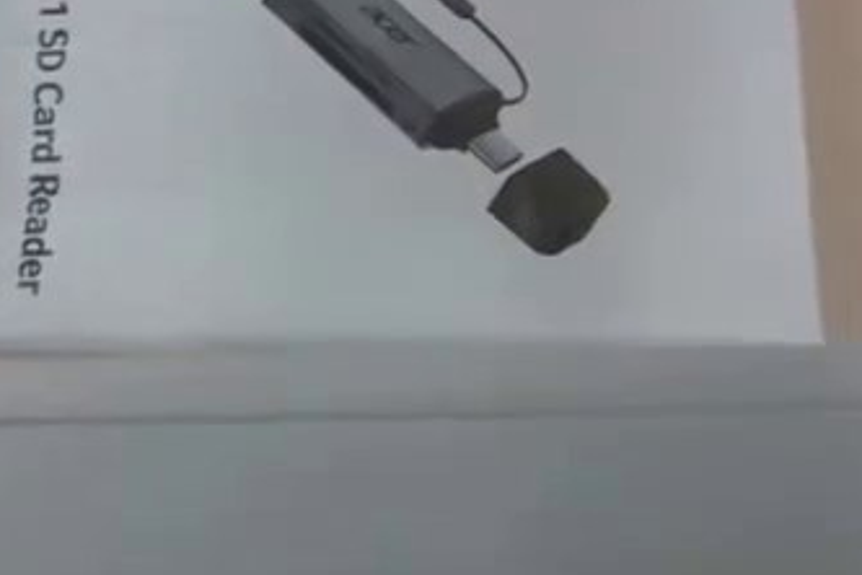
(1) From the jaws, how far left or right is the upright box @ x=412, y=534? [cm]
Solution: Left by 1.0 cm.
